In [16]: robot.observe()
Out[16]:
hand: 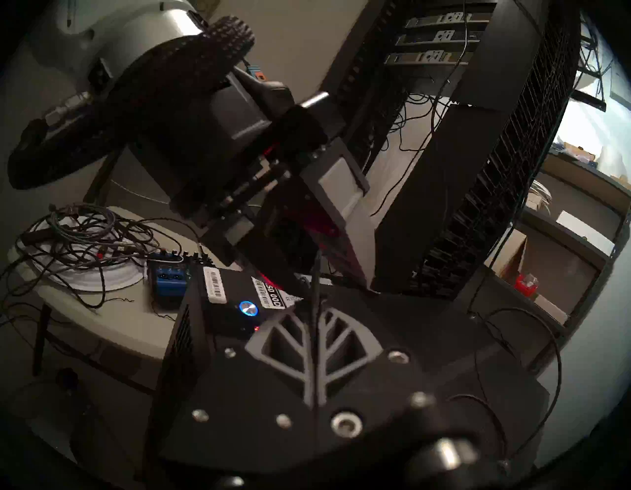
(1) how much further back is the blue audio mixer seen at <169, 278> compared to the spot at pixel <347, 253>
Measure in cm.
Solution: 30.5 centimetres
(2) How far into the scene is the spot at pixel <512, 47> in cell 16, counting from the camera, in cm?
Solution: 36.1 centimetres
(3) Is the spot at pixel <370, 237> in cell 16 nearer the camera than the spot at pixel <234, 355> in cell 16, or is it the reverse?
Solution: the spot at pixel <234, 355> in cell 16
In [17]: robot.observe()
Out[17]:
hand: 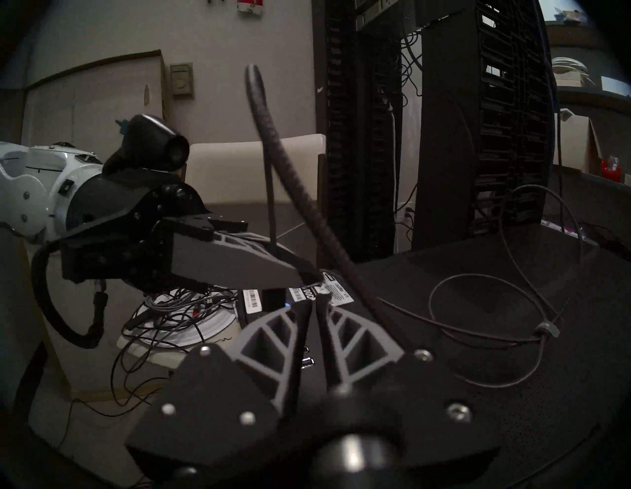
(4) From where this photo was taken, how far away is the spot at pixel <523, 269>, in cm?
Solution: 28.6 centimetres
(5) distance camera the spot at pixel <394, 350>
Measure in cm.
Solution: 7.7 centimetres
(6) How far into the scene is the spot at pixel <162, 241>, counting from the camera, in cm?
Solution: 13.4 centimetres
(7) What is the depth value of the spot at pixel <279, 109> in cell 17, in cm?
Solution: 95.5 centimetres
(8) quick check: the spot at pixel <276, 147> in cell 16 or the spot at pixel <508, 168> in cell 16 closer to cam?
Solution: the spot at pixel <276, 147> in cell 16
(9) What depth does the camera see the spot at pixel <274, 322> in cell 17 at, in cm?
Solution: 9.4 centimetres
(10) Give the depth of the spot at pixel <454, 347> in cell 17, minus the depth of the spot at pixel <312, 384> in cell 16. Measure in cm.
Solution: 11.5 centimetres
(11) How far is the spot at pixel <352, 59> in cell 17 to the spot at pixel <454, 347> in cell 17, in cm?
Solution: 103.4 centimetres
